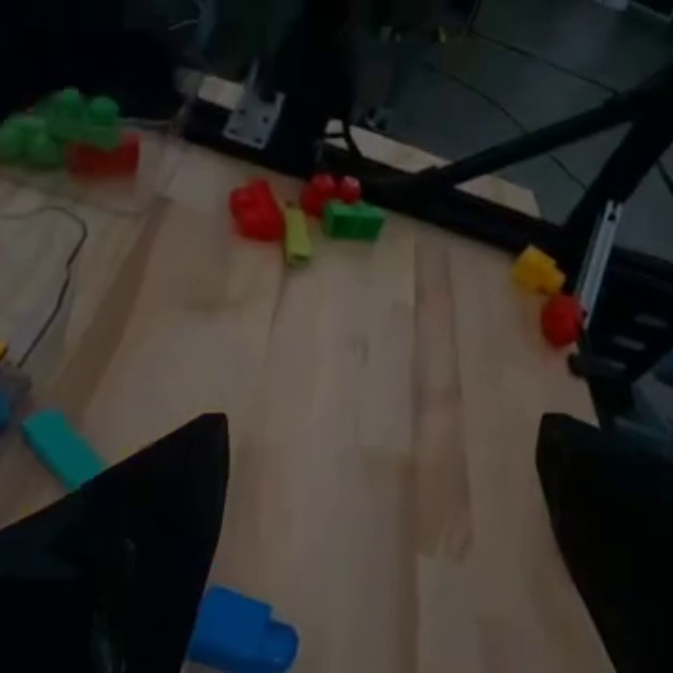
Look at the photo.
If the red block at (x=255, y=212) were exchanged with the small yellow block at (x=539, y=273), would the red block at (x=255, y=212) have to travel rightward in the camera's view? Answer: yes
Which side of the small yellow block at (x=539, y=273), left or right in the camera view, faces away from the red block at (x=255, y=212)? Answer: right
